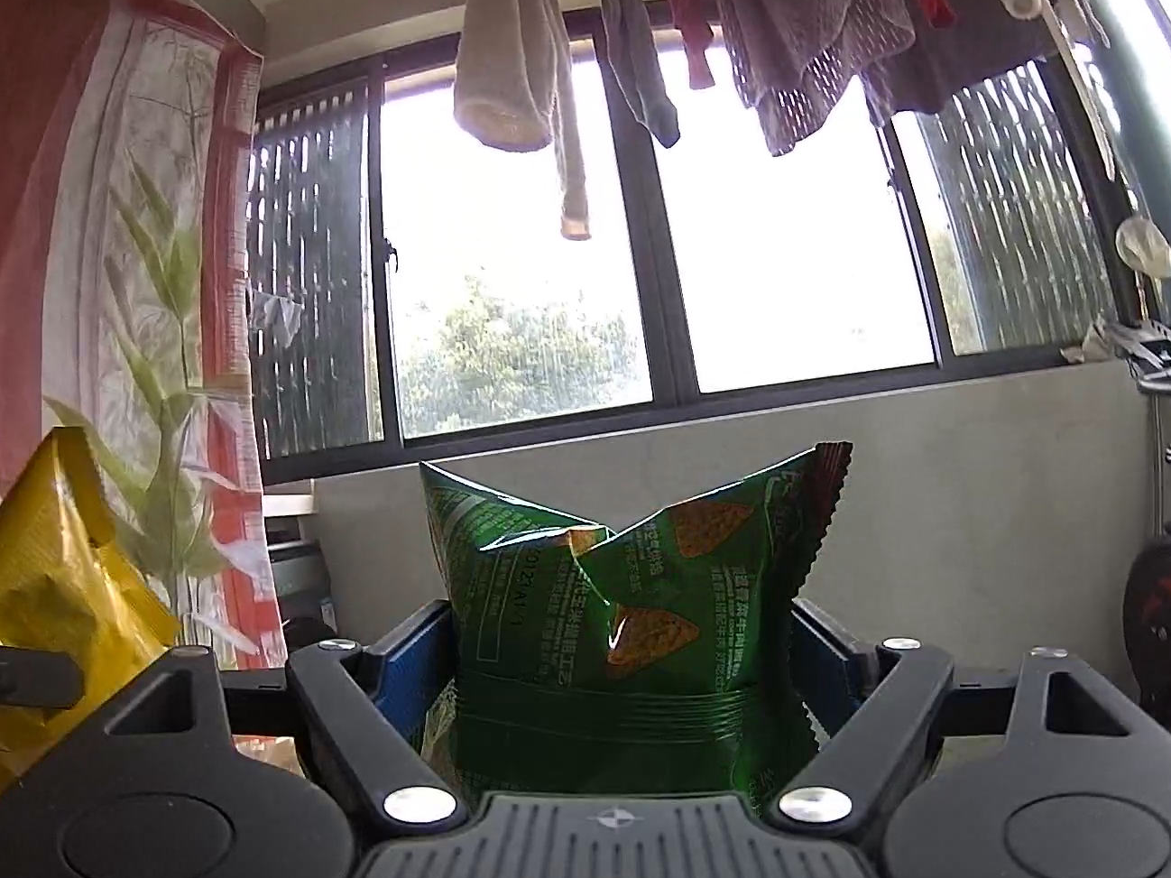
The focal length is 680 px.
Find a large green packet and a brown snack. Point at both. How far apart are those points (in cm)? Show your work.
Large green packet: pixel (622, 663), depth ≈ 11.0 cm
Brown snack: pixel (703, 525), depth ≈ 11.7 cm
Gap in the image plane ≈ 2.7 cm
Depth gap = 11.7 − 11.0 = 0.7 cm
Total distance = √(gap in the image plane² + depth gap²) = √(2.7² + 0.7²) = 2.8 cm
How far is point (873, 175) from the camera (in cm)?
169.3
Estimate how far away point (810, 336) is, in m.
1.679
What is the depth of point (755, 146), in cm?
171.5
